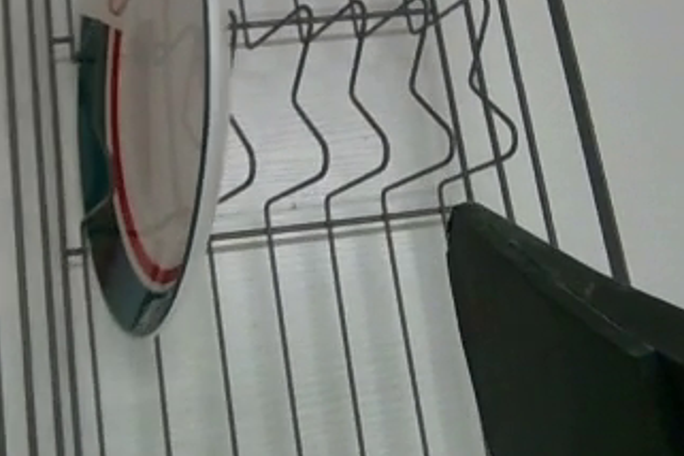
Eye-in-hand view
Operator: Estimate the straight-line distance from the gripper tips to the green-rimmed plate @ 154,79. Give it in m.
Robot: Approximately 0.210 meters
